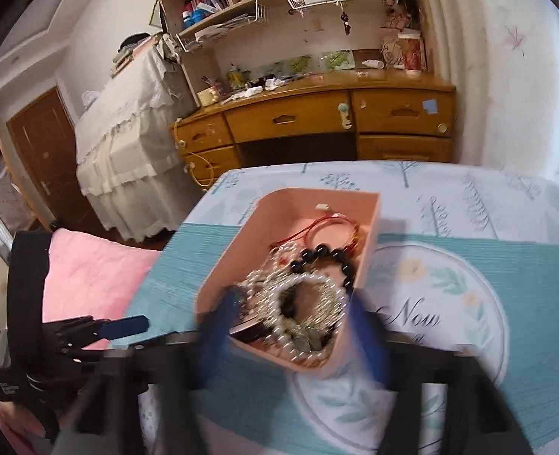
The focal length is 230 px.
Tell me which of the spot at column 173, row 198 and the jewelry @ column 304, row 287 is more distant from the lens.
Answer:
The spot at column 173, row 198 lies farther out.
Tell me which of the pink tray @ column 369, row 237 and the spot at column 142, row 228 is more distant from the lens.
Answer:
The spot at column 142, row 228 lies farther out.
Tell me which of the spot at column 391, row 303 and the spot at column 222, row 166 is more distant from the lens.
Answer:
The spot at column 222, row 166 lies farther out.
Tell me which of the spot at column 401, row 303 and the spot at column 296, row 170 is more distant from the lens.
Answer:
The spot at column 296, row 170 lies farther out.
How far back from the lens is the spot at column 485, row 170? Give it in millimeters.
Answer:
The camera is 253 millimeters from the spot at column 485, row 170.
